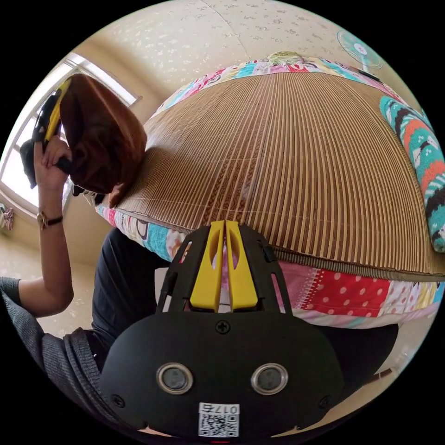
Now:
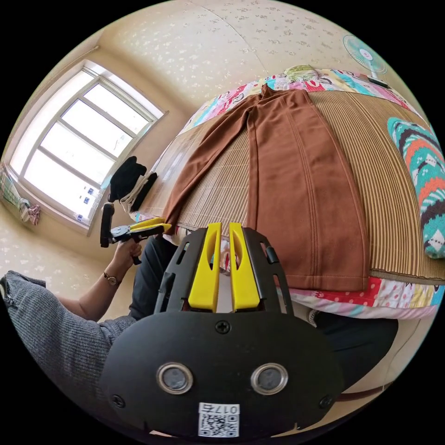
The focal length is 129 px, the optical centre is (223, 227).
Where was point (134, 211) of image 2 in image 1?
[98, 203]
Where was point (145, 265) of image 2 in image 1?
[102, 265]
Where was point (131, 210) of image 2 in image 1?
[96, 202]
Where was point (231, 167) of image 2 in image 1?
[191, 142]
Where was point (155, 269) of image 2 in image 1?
[111, 269]
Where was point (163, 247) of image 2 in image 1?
[120, 243]
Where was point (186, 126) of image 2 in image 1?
[158, 110]
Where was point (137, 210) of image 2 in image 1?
[101, 202]
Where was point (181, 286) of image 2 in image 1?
on the gripper
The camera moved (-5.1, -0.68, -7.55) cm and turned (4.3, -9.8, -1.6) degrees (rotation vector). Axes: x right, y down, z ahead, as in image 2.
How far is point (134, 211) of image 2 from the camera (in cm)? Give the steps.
Match in image 1: (98, 203)
Lens distortion: too large to triangulate
Estimated depth ≈ 86.4 cm
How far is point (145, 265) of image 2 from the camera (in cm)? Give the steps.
Match in image 1: (102, 265)
Lens distortion: too large to triangulate
Estimated depth ≈ 45.0 cm
